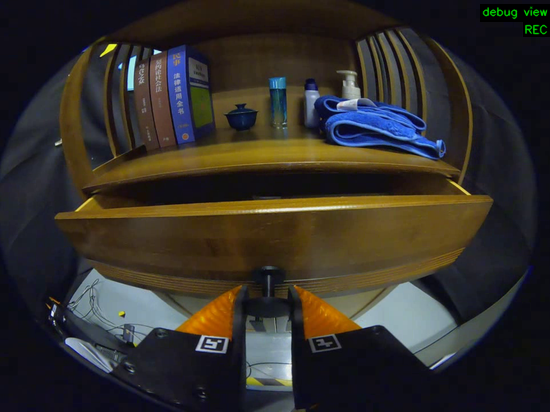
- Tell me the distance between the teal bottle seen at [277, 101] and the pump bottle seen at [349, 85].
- roughly 209 mm
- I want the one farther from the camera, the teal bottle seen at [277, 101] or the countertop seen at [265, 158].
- the teal bottle
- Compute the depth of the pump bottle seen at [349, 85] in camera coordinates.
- roughly 369 mm
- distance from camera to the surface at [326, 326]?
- roughly 77 mm
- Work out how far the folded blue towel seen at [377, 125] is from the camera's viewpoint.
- roughly 212 mm
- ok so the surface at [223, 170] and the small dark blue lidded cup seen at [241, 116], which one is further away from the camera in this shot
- the small dark blue lidded cup seen at [241, 116]
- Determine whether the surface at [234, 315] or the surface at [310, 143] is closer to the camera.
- the surface at [234, 315]
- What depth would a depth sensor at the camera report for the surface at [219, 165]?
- roughly 186 mm
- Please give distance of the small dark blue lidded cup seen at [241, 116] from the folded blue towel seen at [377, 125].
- roughly 300 mm
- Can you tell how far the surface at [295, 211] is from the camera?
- roughly 113 mm
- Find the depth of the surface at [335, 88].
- roughly 448 mm
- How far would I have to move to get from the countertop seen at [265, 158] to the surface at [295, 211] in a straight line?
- roughly 109 mm
